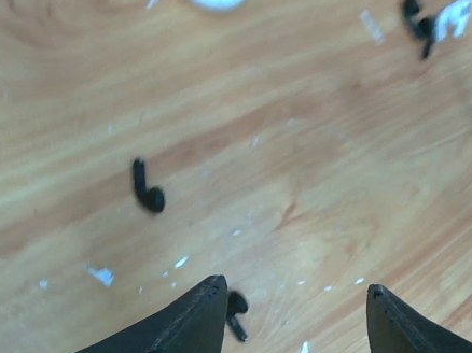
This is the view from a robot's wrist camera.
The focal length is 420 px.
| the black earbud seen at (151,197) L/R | left |
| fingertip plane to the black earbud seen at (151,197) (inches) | 3.2 |
